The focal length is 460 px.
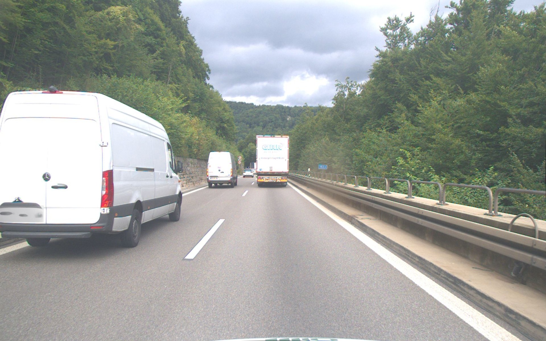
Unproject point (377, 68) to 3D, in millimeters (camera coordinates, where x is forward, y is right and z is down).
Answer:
(48077, 10448, -9906)

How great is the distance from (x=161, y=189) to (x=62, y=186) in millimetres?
4672

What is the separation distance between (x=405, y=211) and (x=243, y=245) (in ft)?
12.8

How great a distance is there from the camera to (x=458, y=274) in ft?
20.2

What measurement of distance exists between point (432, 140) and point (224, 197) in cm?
1269

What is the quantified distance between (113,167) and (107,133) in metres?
0.53

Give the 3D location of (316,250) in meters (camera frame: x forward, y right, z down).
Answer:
(8.56, 0.72, 1.47)

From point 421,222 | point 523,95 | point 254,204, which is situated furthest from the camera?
point 523,95

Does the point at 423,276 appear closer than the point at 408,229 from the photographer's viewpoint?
Yes

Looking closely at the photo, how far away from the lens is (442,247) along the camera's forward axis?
26.7 ft

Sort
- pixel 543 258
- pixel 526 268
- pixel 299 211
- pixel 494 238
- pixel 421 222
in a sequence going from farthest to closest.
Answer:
pixel 299 211 → pixel 421 222 → pixel 494 238 → pixel 526 268 → pixel 543 258

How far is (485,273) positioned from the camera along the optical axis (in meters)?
6.15

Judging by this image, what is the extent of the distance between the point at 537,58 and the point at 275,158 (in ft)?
60.6

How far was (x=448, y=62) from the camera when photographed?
33.7 m

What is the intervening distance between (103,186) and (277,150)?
28335mm

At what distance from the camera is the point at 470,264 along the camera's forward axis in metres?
6.74

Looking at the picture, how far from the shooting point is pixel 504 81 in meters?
23.1

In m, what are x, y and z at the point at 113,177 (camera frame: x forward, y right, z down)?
(7.35, -2.62, 0.15)

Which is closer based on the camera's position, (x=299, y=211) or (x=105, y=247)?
(x=105, y=247)

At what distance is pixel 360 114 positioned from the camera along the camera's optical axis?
2556 inches

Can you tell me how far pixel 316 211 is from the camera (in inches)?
648

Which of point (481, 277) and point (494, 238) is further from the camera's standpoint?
point (494, 238)

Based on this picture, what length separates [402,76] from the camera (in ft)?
150
